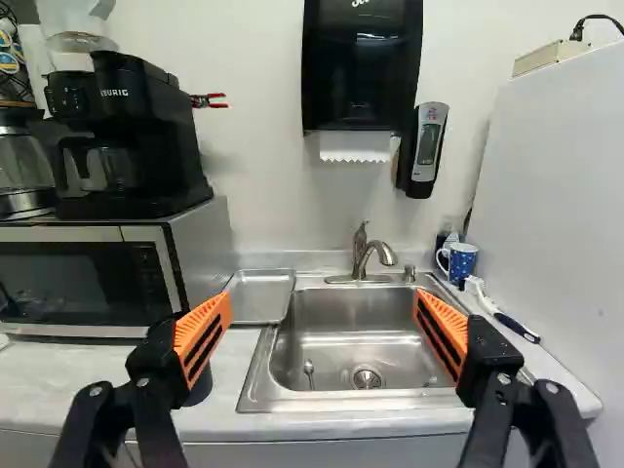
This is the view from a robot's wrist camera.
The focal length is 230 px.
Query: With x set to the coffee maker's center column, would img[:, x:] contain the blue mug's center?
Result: Yes
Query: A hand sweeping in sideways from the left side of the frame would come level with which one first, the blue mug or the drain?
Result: The drain
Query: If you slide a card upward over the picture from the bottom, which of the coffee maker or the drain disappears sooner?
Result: The drain
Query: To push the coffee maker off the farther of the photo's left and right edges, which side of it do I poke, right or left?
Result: Left
